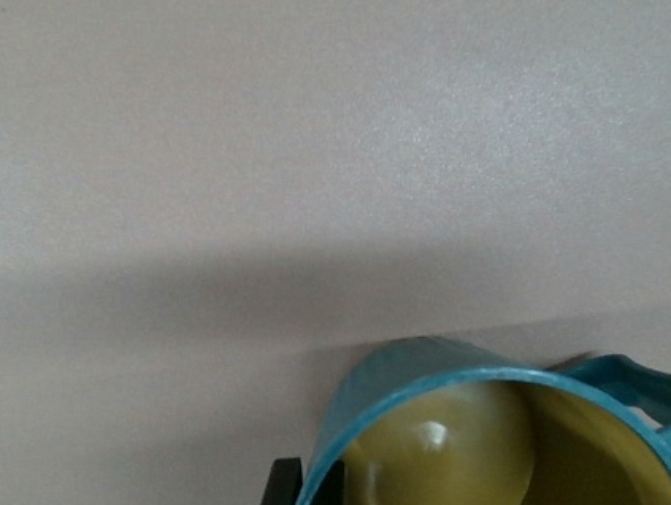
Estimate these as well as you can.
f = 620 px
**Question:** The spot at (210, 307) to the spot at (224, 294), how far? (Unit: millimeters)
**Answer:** The direct distance between the spot at (210, 307) and the spot at (224, 294) works out to 7 millimeters.

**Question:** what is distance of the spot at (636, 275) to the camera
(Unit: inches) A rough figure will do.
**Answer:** The distance between the lens and the spot at (636, 275) is 8 inches.

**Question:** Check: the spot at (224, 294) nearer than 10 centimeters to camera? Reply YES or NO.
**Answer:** NO

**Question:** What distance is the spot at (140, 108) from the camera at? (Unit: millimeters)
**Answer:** The camera is separated from the spot at (140, 108) by 211 millimeters.

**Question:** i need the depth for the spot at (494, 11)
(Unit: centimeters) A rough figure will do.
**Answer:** In this image, the depth of the spot at (494, 11) is roughly 20 centimeters.

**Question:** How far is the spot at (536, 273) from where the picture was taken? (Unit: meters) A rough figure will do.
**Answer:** From the lens, the spot at (536, 273) is about 0.20 meters away.

